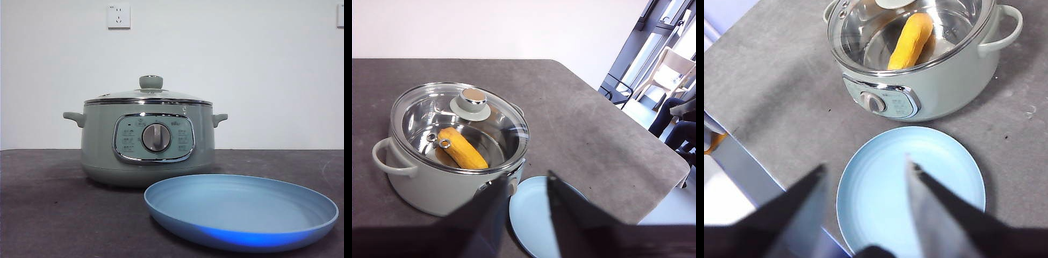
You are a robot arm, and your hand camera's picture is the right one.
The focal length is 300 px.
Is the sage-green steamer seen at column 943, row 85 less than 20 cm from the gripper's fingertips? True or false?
False
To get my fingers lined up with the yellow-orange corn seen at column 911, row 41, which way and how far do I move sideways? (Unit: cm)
6.6 cm right, approximately.
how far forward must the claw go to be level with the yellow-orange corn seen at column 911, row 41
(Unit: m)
Around 0.349 m forward.
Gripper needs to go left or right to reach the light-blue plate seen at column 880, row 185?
Confirmed: right.
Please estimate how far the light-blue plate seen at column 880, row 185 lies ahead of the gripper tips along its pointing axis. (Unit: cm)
The light-blue plate seen at column 880, row 185 is 25.3 cm ahead.
